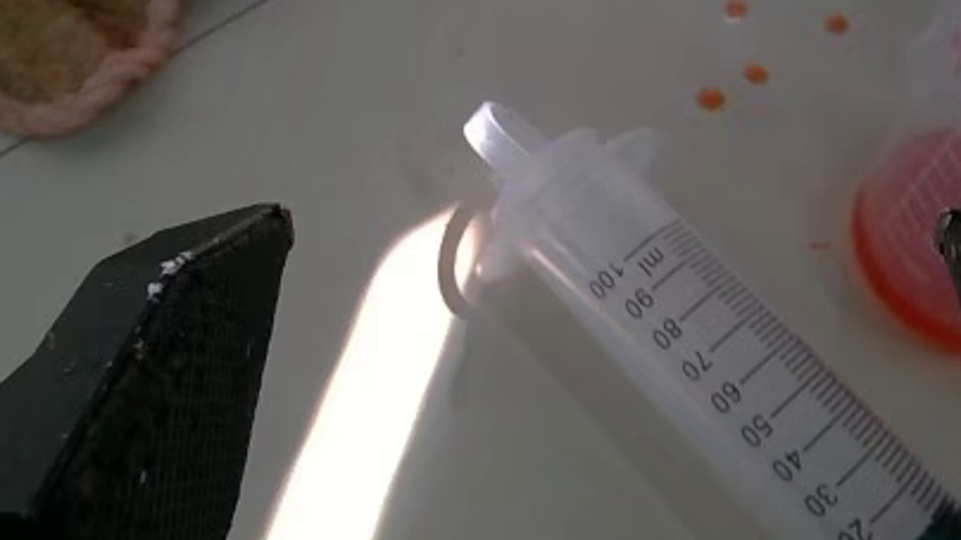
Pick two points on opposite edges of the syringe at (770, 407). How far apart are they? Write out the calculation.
Real span ≈ 3.6 cm
Endpoints: (709, 469), (818, 359)
Apparent span = √((818 − 709)² + (469 − 359)²) = 155 px
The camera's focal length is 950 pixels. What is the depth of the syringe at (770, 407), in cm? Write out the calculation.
Depth = focal length × real span / apparent span = 950 × 3.6 / 155 = 22.1 cm
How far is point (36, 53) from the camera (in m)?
0.29
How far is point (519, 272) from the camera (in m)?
0.26
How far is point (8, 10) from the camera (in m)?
0.29
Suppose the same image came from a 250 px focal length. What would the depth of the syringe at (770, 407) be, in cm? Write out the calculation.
Depth = focal length × real span / apparent span = 250 × 3.6 / 155 = 5.8 cm
